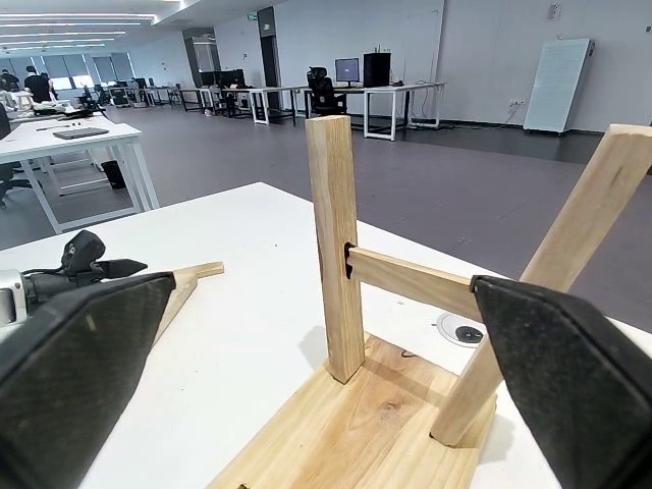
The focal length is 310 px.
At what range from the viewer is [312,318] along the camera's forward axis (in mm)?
379

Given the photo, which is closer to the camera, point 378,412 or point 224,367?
point 378,412

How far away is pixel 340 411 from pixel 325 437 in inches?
0.92

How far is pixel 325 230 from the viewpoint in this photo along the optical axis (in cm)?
23.5

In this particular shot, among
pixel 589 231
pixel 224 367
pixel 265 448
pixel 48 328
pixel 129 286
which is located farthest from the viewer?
pixel 224 367

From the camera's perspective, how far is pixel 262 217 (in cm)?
66.1

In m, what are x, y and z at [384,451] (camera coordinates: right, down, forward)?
(0.043, 0.135, 0.220)

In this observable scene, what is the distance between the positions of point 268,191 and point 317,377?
2.025ft

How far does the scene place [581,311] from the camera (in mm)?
62

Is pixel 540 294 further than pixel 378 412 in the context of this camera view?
No

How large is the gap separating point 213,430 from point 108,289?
237 millimetres

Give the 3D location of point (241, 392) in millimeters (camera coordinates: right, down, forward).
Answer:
(-78, 123, 291)

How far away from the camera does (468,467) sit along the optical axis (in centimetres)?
21.1

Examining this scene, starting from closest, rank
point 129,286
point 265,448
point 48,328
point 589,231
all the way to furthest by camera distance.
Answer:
1. point 48,328
2. point 129,286
3. point 589,231
4. point 265,448

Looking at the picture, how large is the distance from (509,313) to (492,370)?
135 mm

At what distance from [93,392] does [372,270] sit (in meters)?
0.194

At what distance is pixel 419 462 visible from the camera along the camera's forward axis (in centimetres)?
21.4

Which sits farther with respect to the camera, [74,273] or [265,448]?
[74,273]

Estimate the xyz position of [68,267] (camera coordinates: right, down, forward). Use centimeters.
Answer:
(-30.6, 0.7, 37.0)

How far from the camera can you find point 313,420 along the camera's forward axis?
0.797 ft

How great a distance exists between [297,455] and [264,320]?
18.0cm

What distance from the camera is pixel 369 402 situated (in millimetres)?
251

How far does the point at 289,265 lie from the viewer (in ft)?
1.590
